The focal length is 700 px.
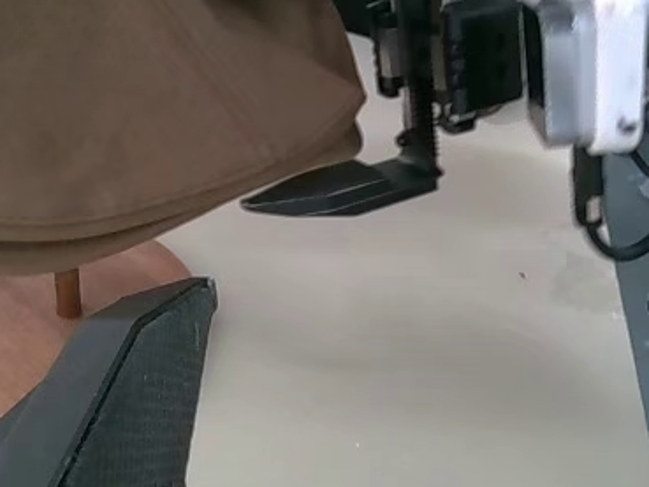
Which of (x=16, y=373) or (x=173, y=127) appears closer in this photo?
(x=173, y=127)

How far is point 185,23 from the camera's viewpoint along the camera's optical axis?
21.7 cm

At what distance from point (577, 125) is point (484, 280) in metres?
0.27

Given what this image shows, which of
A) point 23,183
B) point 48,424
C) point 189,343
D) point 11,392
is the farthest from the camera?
point 11,392

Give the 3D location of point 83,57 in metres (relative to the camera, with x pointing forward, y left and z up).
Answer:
(0.202, 0.068, 0.053)

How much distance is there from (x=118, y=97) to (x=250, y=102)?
0.04 m

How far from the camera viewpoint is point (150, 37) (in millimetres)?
211

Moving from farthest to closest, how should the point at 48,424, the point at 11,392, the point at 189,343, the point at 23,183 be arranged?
the point at 11,392, the point at 23,183, the point at 189,343, the point at 48,424

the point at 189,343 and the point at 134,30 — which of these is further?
the point at 134,30

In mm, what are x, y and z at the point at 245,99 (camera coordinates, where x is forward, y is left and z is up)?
(228, 25, 47)

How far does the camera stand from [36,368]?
1.091 ft

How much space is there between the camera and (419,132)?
268mm

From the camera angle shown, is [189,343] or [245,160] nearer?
[189,343]

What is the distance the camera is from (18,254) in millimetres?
198

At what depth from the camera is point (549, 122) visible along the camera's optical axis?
0.22 m

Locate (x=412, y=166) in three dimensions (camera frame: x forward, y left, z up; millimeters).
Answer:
(270, -35, 30)

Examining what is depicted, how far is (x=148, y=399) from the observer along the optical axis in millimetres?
79

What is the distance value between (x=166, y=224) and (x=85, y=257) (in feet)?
0.08

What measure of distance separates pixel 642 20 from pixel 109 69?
0.16m

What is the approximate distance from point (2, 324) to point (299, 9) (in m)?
0.21

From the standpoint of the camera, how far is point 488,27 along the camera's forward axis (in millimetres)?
231

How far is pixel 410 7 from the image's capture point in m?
0.25
